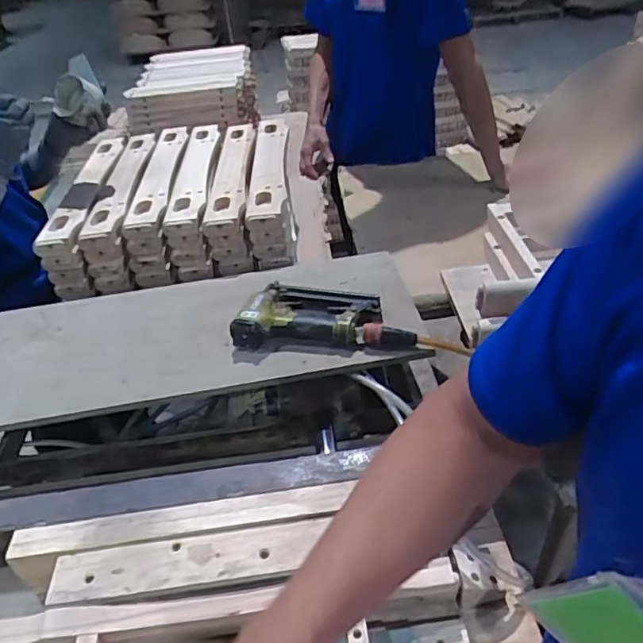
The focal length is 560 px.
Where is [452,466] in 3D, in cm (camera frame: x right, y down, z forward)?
(9.1, 10.1, 39.0)

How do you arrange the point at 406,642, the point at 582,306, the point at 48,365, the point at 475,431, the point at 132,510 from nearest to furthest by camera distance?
the point at 582,306 < the point at 475,431 < the point at 406,642 < the point at 132,510 < the point at 48,365

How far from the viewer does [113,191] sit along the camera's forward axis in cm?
106.5

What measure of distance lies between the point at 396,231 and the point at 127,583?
90.5 centimetres

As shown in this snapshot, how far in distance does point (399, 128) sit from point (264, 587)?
49.14 inches

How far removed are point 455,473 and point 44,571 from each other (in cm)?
52.7

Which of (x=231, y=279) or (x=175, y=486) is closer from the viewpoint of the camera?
(x=175, y=486)

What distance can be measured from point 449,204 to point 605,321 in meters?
1.07

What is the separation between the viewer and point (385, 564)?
364 mm

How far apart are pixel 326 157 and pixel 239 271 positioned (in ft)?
2.12

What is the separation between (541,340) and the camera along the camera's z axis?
34.8 cm

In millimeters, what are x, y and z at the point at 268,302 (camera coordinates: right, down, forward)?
(-78, -27, 825)

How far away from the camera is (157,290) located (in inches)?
36.82

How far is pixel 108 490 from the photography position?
692 millimetres

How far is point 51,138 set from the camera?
106.1 cm

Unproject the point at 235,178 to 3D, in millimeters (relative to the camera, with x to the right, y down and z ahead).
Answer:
(-162, -269, 1049)

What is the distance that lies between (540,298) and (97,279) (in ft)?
2.76

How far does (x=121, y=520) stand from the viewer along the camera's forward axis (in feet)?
2.16

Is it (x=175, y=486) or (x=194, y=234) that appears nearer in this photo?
(x=175, y=486)

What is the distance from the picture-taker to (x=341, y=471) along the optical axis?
678 mm

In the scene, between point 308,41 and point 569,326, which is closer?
point 569,326

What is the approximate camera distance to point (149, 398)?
2.441 feet

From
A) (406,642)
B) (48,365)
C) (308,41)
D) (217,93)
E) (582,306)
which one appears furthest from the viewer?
(308,41)
